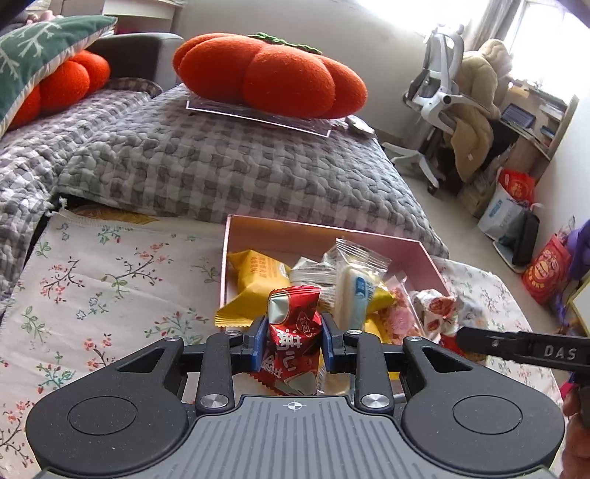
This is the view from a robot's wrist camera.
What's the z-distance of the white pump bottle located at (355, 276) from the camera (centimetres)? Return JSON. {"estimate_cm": null}
I'd like the distance from the camera to the office chair. In centimetres, please. Return JSON. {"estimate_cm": 118}
Find a floral cloth and give the pixel. Return JSON. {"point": [111, 272]}
Is there an orange pumpkin pillow in view? Return JSON. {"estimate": true}
Checking: how far is pixel (123, 156) from the pink box located at (325, 233) (centimetres)? Return JSON. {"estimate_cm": 26}
